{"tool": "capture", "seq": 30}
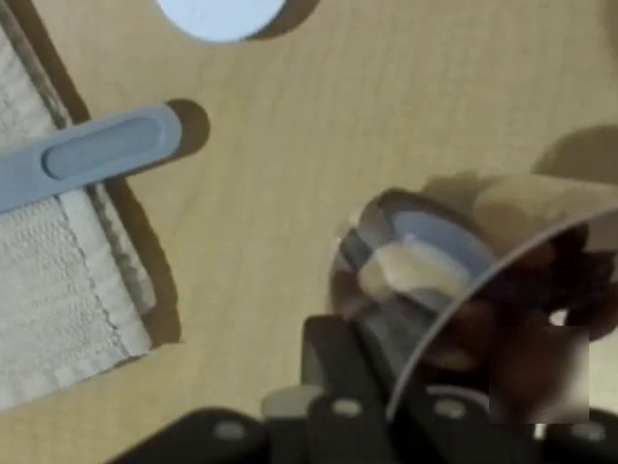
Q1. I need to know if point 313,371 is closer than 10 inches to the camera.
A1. yes

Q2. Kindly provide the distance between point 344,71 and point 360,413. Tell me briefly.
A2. I get 7 inches.

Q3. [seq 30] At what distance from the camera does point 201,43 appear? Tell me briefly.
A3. Somewhere near 11 inches.

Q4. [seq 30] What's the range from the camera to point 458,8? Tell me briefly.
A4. About 11 inches.

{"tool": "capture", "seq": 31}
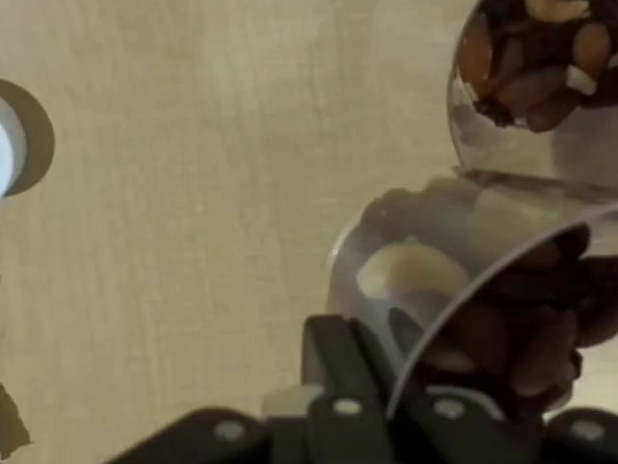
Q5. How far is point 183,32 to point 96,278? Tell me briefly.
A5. Roughly 4 inches in a straight line.

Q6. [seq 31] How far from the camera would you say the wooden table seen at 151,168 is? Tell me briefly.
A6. Its depth is about 12 inches.

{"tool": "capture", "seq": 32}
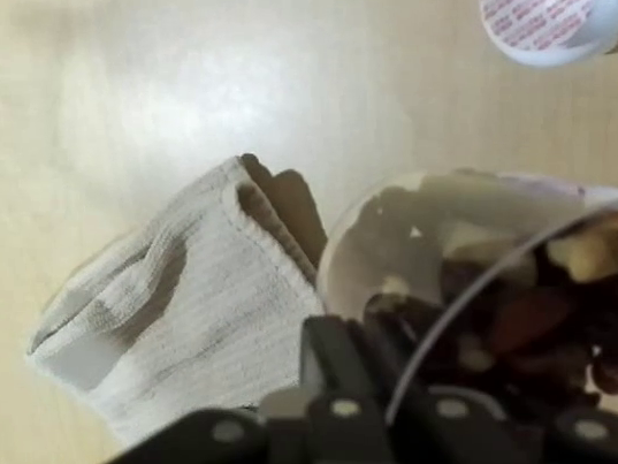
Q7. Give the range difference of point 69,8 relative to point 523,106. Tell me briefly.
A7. 4 inches farther.

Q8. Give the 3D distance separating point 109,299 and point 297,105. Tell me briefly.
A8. I'd say 6 inches.

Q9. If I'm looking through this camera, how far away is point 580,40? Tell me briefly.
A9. It's 12 inches away.

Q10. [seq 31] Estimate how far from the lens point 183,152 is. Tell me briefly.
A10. 12 inches, roughly.

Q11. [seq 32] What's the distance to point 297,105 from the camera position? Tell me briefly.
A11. 17 inches.

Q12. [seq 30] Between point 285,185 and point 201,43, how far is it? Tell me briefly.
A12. Approximately 2 inches.

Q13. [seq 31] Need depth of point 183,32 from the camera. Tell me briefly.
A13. Estimated at 11 inches.

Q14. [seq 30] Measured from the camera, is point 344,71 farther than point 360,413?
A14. yes

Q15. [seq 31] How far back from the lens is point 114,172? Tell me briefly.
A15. Depth: 12 inches.

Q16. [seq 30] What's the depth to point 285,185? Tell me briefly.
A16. Approximately 12 inches.

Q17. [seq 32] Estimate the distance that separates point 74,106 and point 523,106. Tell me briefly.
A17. About 10 inches.

